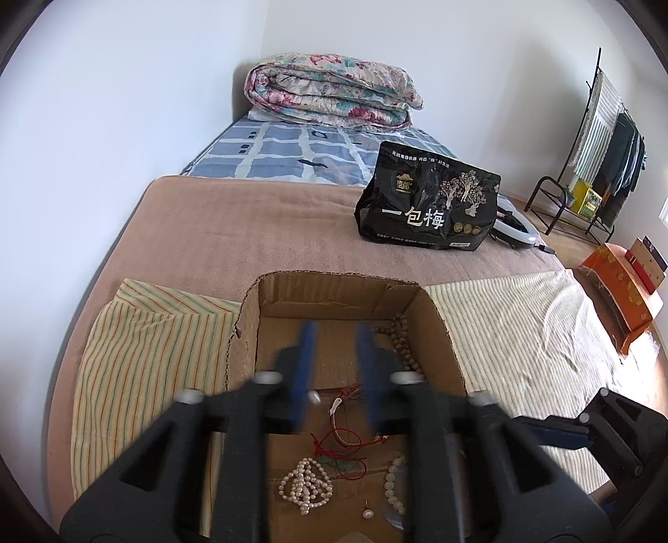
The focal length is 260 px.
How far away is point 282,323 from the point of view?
24.8 cm

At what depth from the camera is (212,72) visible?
529 mm

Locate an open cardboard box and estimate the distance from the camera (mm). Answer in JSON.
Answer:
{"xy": [443, 334], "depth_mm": 208}

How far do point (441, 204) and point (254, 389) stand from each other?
37.9 cm

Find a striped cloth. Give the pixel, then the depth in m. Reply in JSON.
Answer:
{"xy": [138, 359], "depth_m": 0.181}

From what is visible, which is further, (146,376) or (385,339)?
(385,339)

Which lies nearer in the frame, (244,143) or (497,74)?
(244,143)

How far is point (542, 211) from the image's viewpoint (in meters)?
1.733

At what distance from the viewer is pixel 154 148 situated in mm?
369

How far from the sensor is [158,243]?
29.8cm

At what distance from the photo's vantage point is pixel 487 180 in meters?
0.359

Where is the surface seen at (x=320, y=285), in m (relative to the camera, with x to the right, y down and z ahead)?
(-0.013, 0.020, 0.235)

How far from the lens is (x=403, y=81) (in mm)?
825

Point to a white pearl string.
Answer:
[307, 487]

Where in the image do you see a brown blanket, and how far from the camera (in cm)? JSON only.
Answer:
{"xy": [234, 226], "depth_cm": 35.8}

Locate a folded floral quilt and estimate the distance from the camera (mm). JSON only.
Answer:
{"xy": [334, 92], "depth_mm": 867}

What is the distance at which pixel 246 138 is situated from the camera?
0.730 metres

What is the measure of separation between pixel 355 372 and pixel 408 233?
0.772 feet

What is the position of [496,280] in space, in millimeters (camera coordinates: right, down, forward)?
(269, 27, 369)

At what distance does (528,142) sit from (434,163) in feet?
6.474

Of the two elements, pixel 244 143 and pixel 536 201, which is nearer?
pixel 244 143

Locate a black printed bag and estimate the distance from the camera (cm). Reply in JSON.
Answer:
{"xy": [430, 201], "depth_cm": 36.5}

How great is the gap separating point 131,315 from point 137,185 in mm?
268
